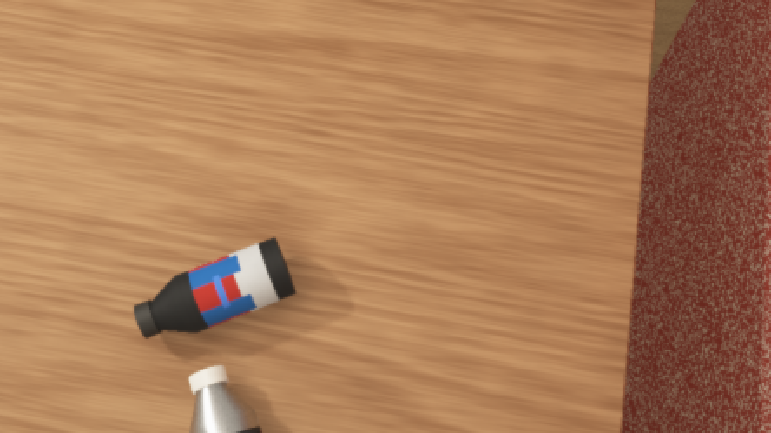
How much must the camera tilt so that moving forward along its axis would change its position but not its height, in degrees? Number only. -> 72
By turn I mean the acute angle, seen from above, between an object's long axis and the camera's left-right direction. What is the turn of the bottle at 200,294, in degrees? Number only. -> 22
